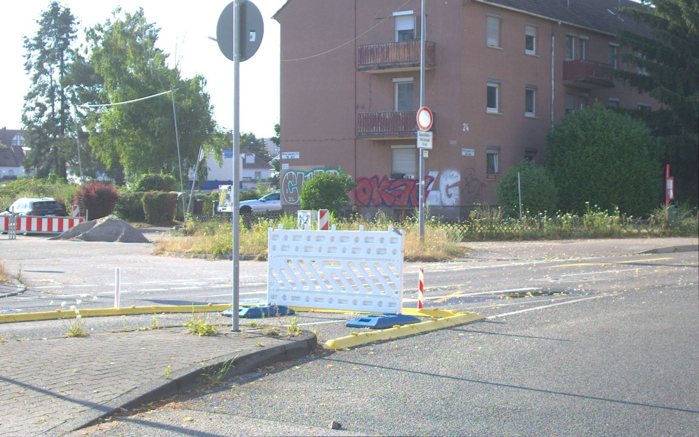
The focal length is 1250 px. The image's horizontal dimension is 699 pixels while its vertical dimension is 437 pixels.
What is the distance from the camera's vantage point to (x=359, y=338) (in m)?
12.1

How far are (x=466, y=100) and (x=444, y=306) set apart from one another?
34.2 meters

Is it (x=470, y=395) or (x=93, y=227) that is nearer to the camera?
(x=470, y=395)

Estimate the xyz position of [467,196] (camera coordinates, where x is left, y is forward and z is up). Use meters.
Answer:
(-4.87, 50.52, 0.72)

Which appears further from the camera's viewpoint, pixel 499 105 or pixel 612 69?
pixel 612 69

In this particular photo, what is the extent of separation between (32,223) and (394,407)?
1634 inches

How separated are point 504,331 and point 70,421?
6731 mm

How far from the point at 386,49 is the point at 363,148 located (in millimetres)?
4565

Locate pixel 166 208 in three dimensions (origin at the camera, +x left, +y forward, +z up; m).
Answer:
(8.41, 58.02, 0.23)

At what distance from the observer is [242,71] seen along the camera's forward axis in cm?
1175

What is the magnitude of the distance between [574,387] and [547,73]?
1849 inches

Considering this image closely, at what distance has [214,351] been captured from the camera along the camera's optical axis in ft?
34.2

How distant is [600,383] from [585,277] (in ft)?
43.3

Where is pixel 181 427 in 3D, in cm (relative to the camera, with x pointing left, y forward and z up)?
(105, 788, -134)

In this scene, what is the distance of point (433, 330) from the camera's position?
13436 millimetres

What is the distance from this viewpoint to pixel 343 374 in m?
10.3

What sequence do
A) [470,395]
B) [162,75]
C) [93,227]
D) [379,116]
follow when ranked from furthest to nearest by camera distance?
[162,75] → [379,116] → [93,227] → [470,395]

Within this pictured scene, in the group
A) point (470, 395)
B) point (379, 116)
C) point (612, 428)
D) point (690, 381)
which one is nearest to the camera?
point (612, 428)

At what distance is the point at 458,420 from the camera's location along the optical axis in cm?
830

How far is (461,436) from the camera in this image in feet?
25.8

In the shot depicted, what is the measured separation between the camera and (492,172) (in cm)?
5162

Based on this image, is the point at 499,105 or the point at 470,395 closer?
the point at 470,395

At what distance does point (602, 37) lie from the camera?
197 feet
